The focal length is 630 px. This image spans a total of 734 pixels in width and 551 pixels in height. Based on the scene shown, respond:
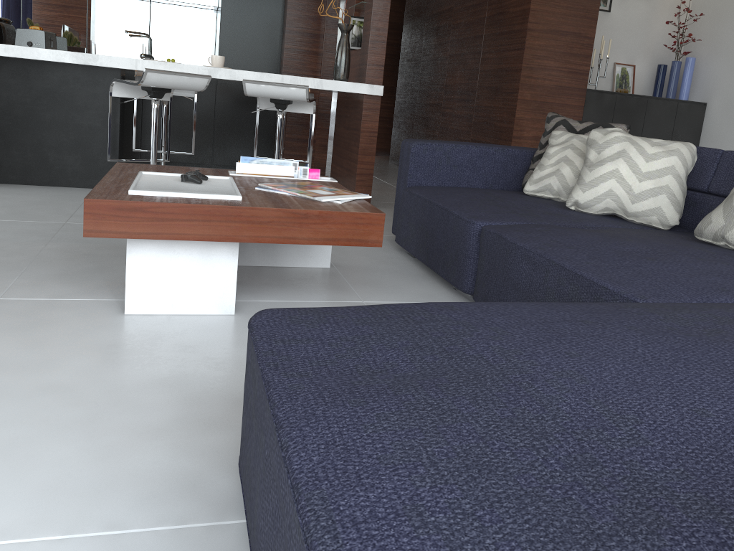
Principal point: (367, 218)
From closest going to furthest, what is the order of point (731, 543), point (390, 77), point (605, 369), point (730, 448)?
point (731, 543) < point (730, 448) < point (605, 369) < point (390, 77)

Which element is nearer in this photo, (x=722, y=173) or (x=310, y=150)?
(x=722, y=173)

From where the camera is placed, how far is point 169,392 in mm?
1354

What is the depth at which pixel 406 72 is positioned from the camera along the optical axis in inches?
271

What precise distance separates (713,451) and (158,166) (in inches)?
82.1

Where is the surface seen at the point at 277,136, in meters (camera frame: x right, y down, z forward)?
(-0.54, -0.50, 3.81)

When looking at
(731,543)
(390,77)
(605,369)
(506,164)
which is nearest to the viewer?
(731,543)

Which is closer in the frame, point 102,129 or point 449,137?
point 102,129

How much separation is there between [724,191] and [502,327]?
1650 millimetres

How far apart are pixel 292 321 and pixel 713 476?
611 millimetres

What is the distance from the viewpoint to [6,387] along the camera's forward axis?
4.27ft

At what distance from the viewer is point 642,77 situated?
17.4 ft

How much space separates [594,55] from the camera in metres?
4.89

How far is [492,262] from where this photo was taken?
78.8 inches

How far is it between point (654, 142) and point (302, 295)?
1.46 meters

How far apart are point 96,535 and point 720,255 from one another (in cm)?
166

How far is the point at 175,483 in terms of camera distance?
1045mm

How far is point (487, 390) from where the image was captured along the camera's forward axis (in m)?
0.78

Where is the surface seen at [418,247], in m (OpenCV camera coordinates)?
(0.21, 0.12, 2.61)

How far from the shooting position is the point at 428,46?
6291mm

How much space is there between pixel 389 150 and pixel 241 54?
134 inches

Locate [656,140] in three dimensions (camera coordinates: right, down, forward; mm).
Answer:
(1117, -303, 2438)

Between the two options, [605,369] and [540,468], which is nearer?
[540,468]
